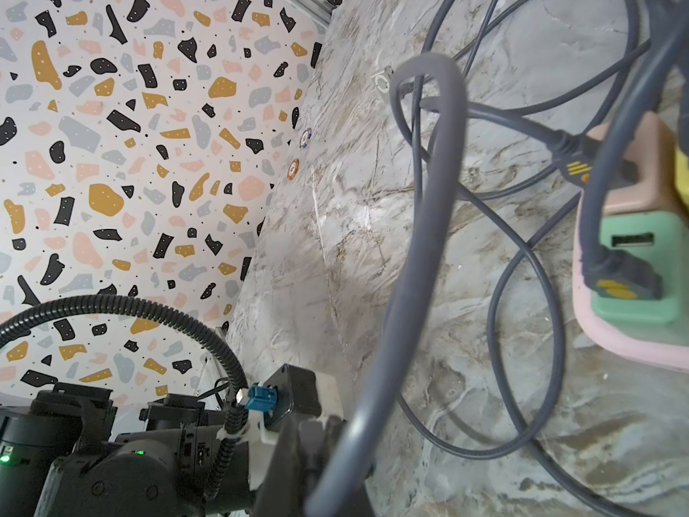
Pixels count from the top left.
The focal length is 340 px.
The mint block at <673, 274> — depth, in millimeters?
131 mm

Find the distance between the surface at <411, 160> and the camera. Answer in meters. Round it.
0.38 m

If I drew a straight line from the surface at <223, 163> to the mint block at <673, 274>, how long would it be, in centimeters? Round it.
74 cm

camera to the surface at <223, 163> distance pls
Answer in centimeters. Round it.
73 cm

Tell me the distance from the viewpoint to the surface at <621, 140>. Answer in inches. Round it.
3 in

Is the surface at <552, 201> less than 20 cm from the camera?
no

